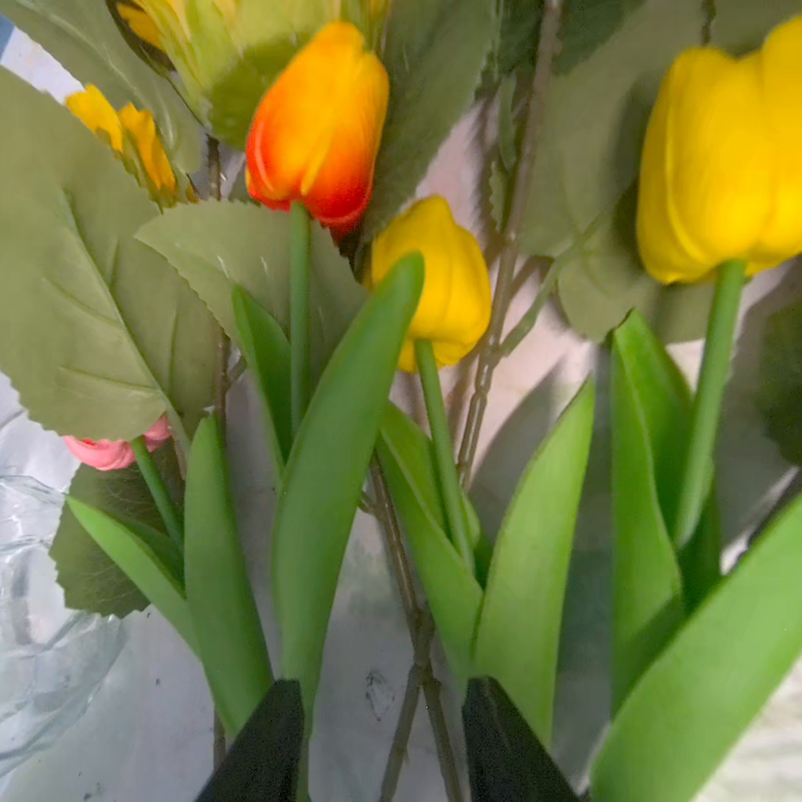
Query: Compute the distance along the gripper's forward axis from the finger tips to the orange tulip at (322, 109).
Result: Along where the gripper points, the separation between its tips and the orange tulip at (322, 109) is 5.6 cm.
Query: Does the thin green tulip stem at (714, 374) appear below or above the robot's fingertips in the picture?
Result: In the picture, the thin green tulip stem at (714, 374) is above the robot's fingertips.
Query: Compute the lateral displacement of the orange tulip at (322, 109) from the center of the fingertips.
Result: The lateral offset of the orange tulip at (322, 109) from the gripper fingertips is 1.3 cm left.
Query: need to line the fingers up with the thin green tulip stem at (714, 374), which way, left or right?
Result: Relative to my fingers, the thin green tulip stem at (714, 374) is on my right.
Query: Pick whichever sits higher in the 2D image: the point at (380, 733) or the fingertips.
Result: In the 2D image, the fingertips appear higher than the point at (380, 733).
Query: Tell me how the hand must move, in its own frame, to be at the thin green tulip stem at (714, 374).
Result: The TCP reaches the thin green tulip stem at (714, 374) after a tool-frame translation of 6.8 cm right, 5.5 cm up and 2.4 cm forward.
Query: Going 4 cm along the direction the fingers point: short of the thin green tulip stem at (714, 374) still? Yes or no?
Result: No.
